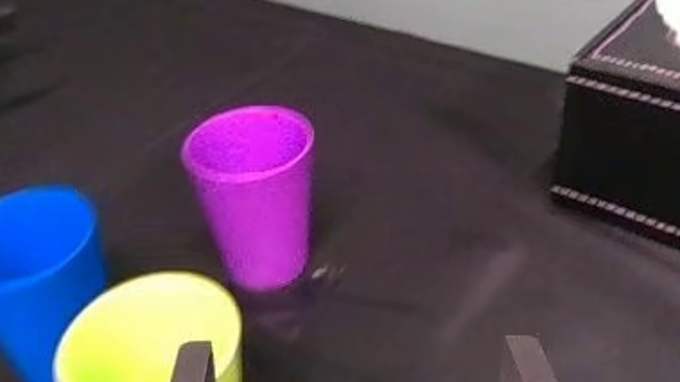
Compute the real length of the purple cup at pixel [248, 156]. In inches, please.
3.8 in
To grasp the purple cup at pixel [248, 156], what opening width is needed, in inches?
2.1 in
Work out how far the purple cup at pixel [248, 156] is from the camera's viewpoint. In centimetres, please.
39.1 cm
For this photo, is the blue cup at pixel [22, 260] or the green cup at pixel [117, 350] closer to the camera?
The green cup
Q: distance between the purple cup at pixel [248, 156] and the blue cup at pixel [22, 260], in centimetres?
12.7 cm
